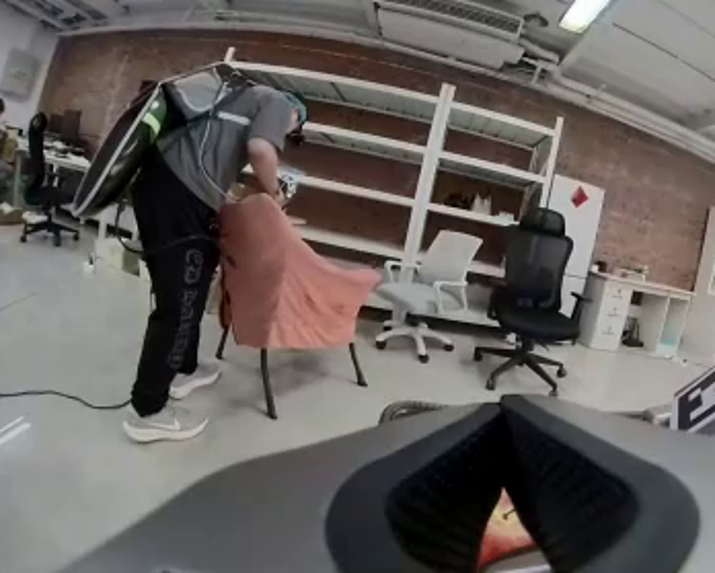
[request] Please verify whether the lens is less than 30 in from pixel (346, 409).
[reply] no
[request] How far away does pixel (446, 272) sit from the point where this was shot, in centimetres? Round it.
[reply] 196 cm
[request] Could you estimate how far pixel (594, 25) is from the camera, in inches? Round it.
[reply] 52 in
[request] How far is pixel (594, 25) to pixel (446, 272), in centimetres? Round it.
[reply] 218 cm
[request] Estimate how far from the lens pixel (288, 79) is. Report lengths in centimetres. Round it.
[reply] 238 cm
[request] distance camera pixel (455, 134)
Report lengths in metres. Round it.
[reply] 2.55 m
